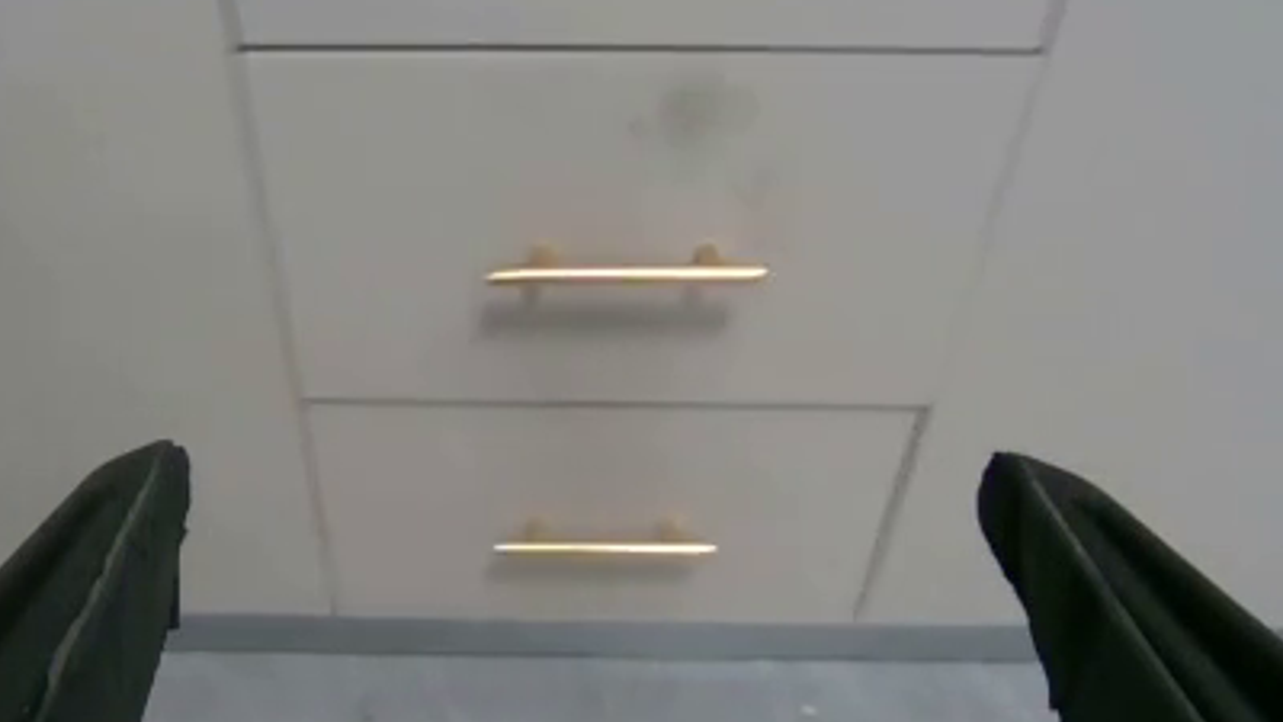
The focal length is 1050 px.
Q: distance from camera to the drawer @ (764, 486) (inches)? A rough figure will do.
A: Roughly 31 inches
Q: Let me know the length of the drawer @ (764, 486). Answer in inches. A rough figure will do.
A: Roughly 17 inches
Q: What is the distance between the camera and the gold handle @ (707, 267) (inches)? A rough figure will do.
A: Roughly 25 inches
